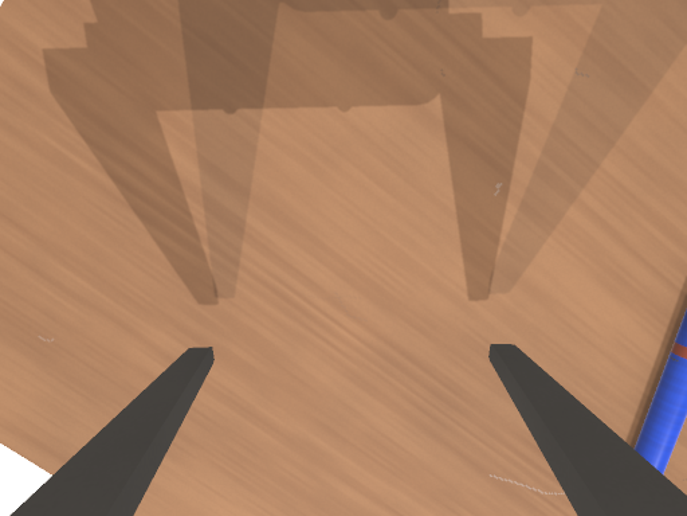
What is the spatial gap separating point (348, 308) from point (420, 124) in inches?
2.63

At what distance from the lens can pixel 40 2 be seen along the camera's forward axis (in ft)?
0.384

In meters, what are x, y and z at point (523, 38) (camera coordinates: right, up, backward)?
(0.056, 0.068, -0.117)

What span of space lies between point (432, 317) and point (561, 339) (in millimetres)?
47

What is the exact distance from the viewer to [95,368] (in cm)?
14.0

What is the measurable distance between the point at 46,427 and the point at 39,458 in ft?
0.047

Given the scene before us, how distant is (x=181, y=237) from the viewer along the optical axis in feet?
0.428

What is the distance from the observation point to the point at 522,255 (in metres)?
0.130

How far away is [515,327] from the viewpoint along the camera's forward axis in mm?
135

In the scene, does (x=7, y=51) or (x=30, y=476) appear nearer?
(x=7, y=51)

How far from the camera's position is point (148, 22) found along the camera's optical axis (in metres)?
0.118

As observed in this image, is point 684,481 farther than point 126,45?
Yes

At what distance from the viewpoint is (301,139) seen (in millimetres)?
124

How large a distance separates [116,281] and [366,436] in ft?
0.354

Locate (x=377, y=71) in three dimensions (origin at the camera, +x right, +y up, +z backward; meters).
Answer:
(0.011, 0.059, -0.120)

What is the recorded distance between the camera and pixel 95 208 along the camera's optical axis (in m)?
0.129
